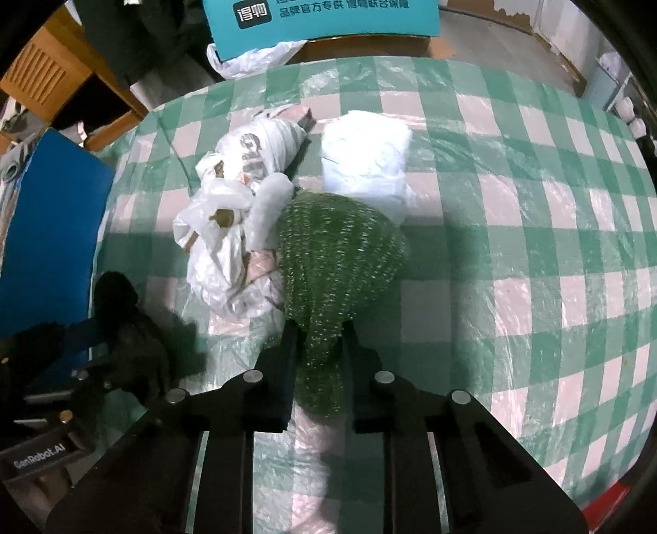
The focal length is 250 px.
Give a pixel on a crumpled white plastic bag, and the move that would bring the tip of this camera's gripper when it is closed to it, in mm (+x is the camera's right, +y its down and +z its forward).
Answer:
[230, 229], offset (-43, -54, -13)

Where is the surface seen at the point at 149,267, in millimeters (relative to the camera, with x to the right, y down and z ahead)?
(-127, 1, 161)

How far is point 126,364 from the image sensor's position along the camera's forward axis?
92mm

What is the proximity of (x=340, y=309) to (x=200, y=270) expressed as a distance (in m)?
0.069

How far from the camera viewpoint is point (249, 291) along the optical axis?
130 mm

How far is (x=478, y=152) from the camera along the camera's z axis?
0.135 m

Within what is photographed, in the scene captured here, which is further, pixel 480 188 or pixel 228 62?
pixel 228 62

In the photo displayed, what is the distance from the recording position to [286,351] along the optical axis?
0.309ft

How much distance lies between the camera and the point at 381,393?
72 mm

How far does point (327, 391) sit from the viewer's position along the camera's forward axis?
0.107m

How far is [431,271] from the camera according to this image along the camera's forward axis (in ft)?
0.443

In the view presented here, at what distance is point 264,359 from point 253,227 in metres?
0.060

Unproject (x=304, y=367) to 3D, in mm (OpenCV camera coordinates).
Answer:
(-6, 45, 107)

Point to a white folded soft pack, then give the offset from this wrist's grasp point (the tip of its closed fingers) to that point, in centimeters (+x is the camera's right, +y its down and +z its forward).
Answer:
(365, 156), offset (1.9, -8.4, -2.8)

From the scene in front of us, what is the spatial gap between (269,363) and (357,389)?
0.110ft

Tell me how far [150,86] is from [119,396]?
0.701 meters

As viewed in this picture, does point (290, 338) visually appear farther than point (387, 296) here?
No

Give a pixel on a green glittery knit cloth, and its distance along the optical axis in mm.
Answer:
(337,250), 102 mm

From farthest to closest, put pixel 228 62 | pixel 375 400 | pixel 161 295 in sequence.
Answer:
pixel 228 62 > pixel 161 295 > pixel 375 400

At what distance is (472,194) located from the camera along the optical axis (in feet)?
0.443
